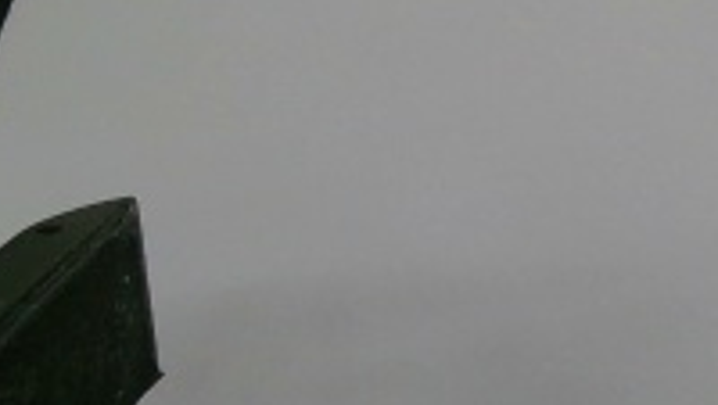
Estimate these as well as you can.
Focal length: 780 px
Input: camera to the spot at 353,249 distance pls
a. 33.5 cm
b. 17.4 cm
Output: b.
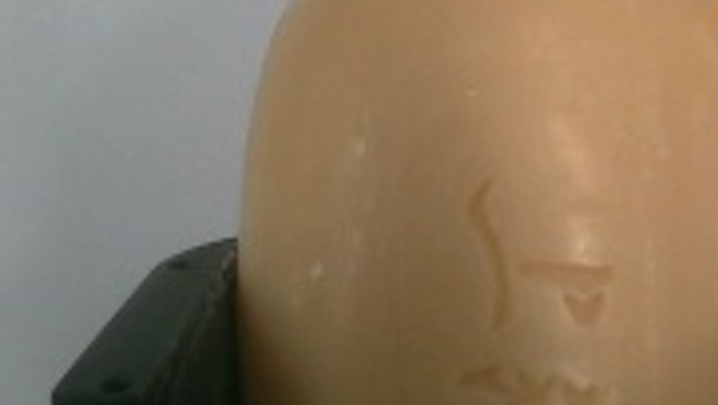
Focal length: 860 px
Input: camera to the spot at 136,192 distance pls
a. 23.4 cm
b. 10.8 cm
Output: b.
